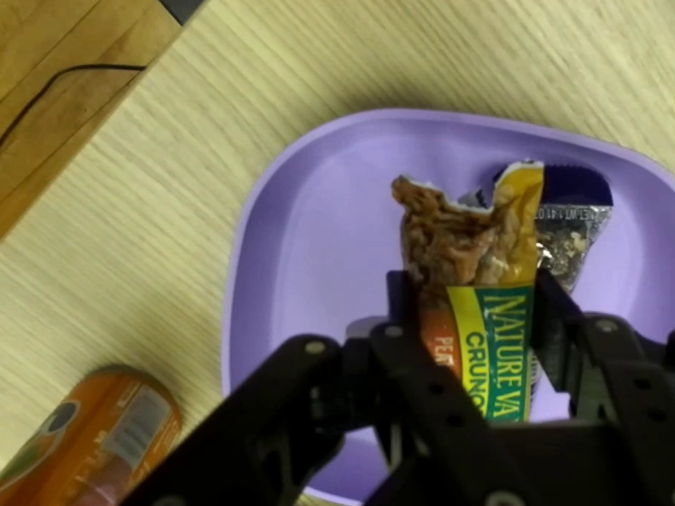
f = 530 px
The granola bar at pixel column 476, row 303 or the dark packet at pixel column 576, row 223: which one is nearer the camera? granola bar
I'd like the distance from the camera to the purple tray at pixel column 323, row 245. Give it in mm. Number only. 229
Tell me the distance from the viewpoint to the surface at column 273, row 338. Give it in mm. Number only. 248
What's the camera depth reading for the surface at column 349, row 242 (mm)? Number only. 227
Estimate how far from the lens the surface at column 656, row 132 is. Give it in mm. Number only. 198
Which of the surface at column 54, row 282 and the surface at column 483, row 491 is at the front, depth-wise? surface at column 483, row 491
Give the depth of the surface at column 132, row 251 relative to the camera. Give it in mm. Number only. 241
